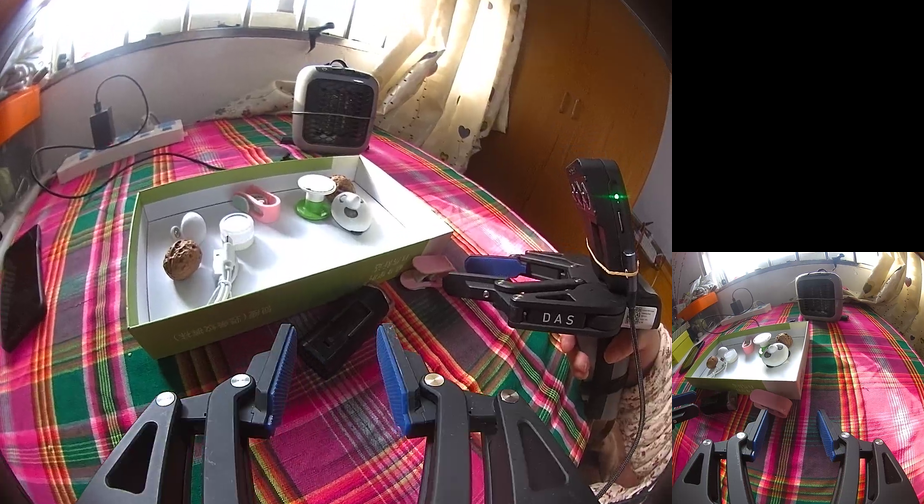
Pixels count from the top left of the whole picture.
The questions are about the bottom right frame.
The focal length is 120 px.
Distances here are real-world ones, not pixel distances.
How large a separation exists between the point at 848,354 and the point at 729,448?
19.9 cm

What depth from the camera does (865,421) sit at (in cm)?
11.0

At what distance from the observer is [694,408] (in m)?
0.102

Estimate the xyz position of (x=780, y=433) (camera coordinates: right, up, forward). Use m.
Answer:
(-0.019, -0.060, 0.117)

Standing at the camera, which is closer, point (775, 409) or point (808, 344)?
point (775, 409)

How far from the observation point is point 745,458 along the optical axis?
0.057m

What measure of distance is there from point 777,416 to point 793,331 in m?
0.167

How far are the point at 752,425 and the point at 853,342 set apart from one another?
8.52 inches

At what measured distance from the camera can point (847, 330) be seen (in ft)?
0.789

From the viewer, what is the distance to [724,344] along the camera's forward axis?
0.269m

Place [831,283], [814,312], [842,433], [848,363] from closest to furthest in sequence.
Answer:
[842,433], [848,363], [831,283], [814,312]

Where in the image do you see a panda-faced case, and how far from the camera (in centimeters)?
(775, 355), 18.0 centimeters

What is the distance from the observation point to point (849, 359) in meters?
0.176

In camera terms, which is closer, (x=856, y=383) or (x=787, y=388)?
(x=787, y=388)

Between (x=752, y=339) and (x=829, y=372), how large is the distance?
18.7 cm

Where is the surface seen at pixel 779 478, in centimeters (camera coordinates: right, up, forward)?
(-1.6, -9.7, 8.3)

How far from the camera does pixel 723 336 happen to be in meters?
0.249

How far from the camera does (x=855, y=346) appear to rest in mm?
196
